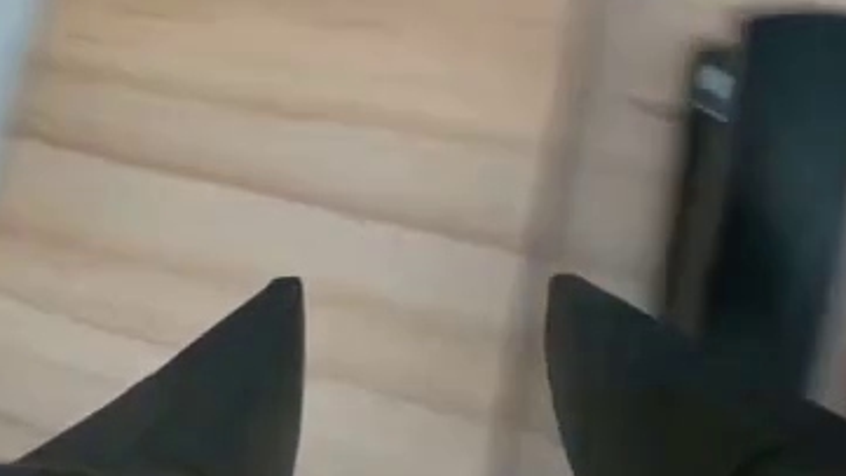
With x growing to the right, is centre_x minus the black stapler @ (788,174)'s x less than zero? Yes.
Which half of the photo should I crop off to remove the black stapler @ (788,174), right or left? Right.
